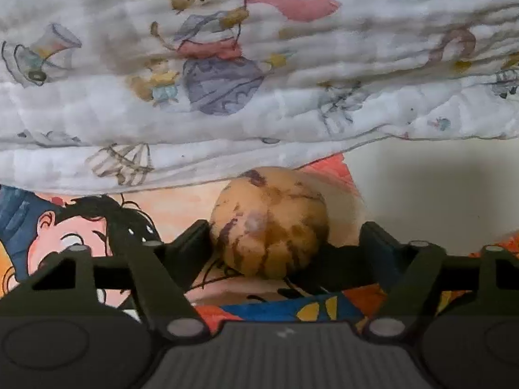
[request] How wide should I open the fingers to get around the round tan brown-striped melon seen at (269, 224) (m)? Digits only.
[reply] 0.049
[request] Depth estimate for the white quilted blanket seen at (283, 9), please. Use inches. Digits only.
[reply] 5.5
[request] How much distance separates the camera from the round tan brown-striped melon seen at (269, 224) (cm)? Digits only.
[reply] 12.8
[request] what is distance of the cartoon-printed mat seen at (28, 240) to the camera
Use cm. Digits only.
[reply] 14.2
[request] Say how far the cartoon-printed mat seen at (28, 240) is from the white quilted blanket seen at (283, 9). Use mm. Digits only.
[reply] 177
